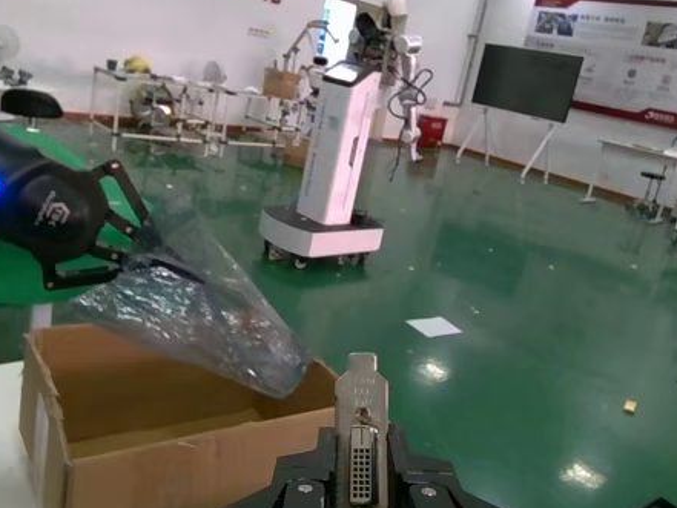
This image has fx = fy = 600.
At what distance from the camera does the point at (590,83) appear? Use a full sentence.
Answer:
The point at (590,83) has a depth from the camera of 7.03 m.
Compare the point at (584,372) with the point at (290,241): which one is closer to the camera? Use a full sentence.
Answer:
Of the point at (290,241) and the point at (584,372), the one nearer the lens is the point at (584,372).
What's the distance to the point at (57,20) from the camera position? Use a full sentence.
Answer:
The point at (57,20) has a depth from the camera of 5.34 m.
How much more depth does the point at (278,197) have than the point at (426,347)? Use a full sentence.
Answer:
The additional distance from the camera to the point at (278,197), beyond the point at (426,347), is 1.96 m.
